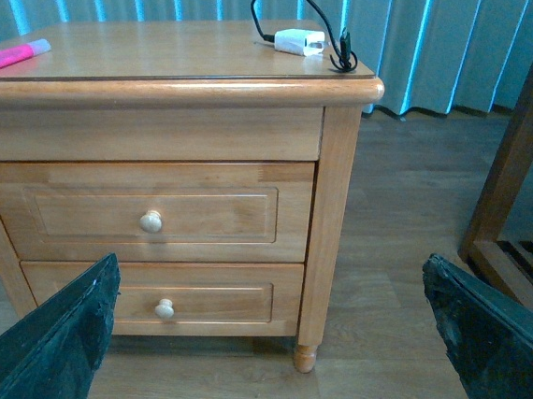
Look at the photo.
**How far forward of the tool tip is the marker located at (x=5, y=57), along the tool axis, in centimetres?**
32.8 centimetres

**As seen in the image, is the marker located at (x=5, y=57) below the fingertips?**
no

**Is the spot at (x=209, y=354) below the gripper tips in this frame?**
yes

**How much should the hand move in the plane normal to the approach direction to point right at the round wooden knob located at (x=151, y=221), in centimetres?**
left: 10.4 centimetres, down: 18.4 centimetres

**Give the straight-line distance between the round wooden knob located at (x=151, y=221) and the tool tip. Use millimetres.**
340 millimetres

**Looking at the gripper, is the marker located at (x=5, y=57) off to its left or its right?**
left

